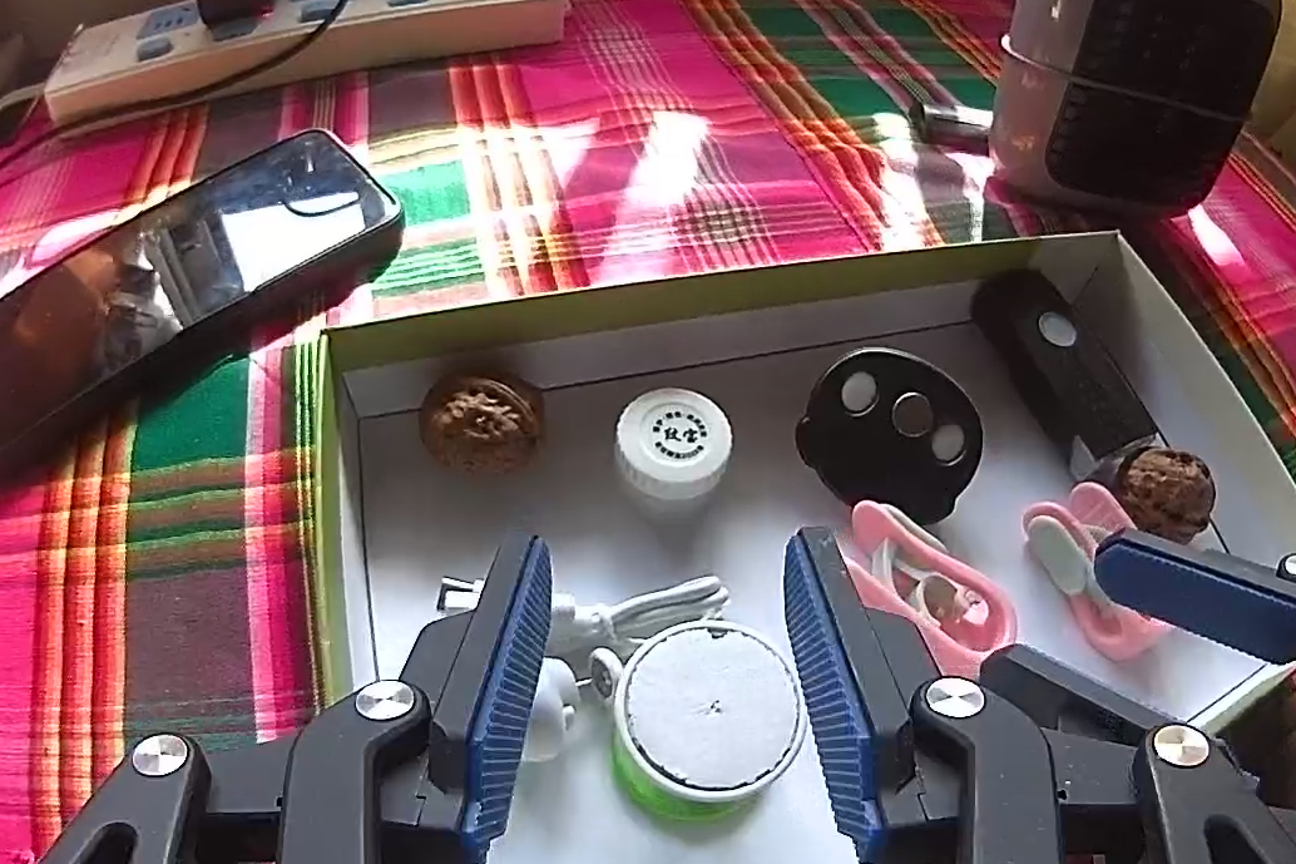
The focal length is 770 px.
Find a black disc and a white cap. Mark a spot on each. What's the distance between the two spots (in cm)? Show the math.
Black disc: pixel (894, 428), depth ≈ 18.6 cm
White cap: pixel (674, 440), depth ≈ 17.7 cm
Gap across the image ≈ 5.5 cm
Depth gap = 18.6 - 17.7 = 0.9 cm
Straight-line distance = √(gap across the image² + depth gap²) = √(5.5² + 0.9²) = 5.6 cm
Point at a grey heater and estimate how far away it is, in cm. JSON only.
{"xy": [1136, 55], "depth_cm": 23.0}
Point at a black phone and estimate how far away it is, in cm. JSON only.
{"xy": [177, 287], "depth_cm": 20.6}
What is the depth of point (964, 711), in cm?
7.5
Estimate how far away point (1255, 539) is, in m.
0.177
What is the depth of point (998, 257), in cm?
21.7
